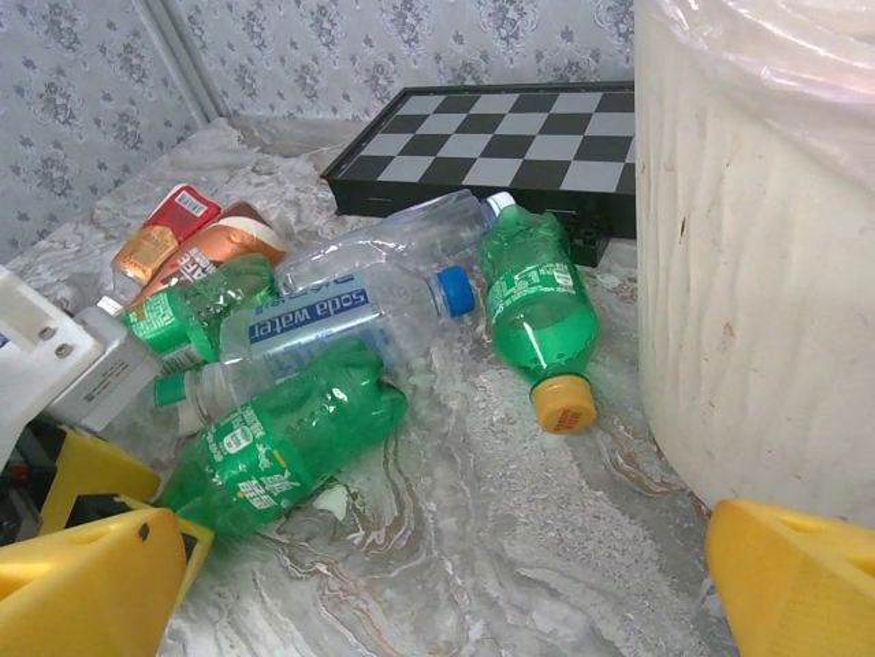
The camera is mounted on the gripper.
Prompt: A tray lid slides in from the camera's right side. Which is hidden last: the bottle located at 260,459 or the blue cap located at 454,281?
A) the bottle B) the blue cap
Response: A)

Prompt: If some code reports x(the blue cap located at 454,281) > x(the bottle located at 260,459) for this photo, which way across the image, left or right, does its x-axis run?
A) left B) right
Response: B)

